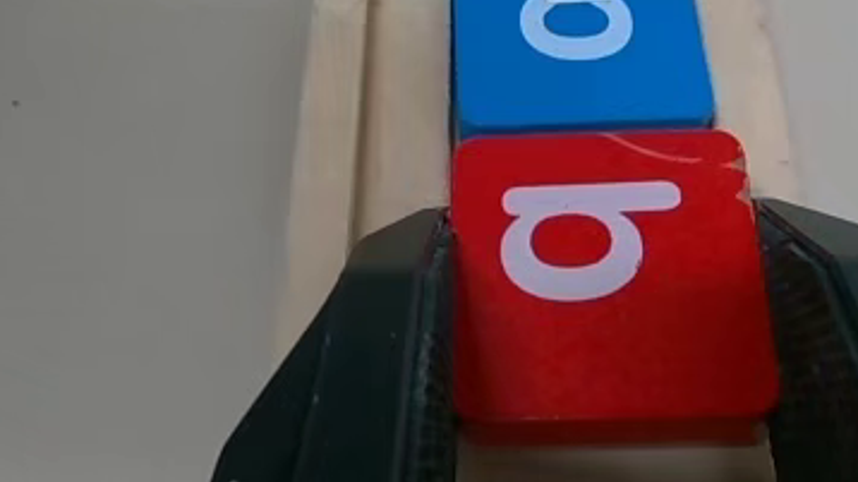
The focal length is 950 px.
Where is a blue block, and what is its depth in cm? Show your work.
Position in the image: (576, 29)
Opposite edges: (454, 37), (698, 25)
Apparent span = √((698 − 454)² + (37 − 25)²) = 244 px
Actual span ≈ 3.2 cm
Depth = focal length × actual span ÷ apparent span = 950 × 3.2 ÷ 244 = 12.5 cm
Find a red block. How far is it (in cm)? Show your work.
Position in the image: (612, 317)
Opposite edges: (611, 134), (616, 441)
Apparent span = √((616 − 611)² + (441 − 134)²) = 307 px
Actual span ≈ 3.2 cm
Depth = focal length × actual span ÷ apparent span = 950 × 3.2 ÷ 307 = 9.9 cm
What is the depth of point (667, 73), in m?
0.12
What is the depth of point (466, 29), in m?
0.12
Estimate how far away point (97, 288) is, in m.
0.12
